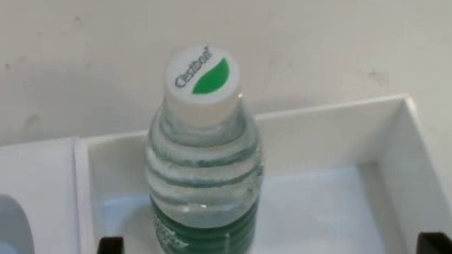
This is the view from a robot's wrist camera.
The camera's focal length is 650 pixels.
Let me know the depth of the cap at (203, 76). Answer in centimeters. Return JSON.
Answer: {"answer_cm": 26}
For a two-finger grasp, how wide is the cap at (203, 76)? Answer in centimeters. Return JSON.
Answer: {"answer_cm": 3}
